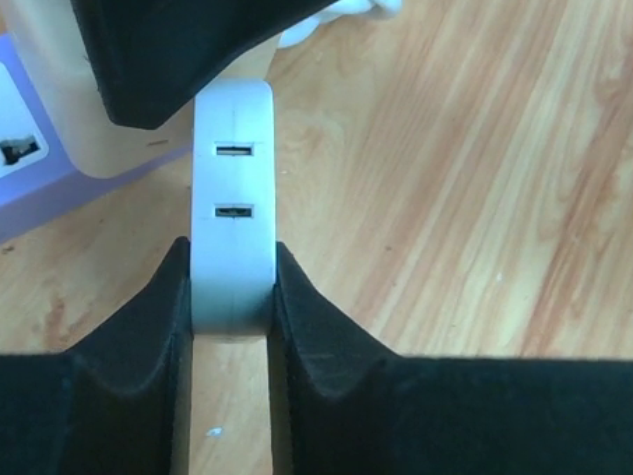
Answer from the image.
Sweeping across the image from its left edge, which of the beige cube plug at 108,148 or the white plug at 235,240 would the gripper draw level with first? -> The beige cube plug.
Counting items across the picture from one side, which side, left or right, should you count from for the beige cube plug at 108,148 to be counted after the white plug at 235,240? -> Right.
